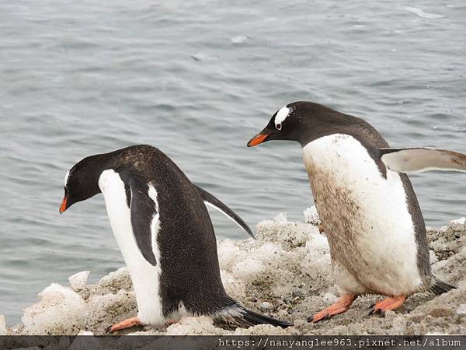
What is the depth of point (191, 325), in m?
8.203
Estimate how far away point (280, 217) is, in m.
11.898
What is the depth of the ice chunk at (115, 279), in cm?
1056.2
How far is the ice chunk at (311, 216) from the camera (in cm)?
1232.0
